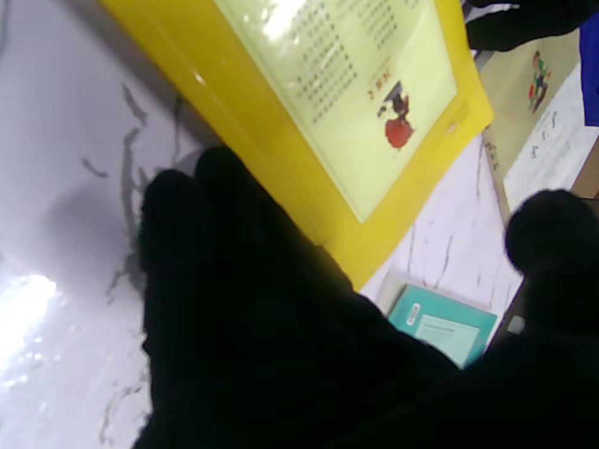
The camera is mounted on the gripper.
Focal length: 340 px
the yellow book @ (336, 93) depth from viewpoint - 138 millimetres
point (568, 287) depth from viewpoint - 67 millimetres
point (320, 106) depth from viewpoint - 135 millimetres
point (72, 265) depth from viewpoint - 106 millimetres
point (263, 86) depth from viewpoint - 120 millimetres
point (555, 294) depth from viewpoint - 69 millimetres
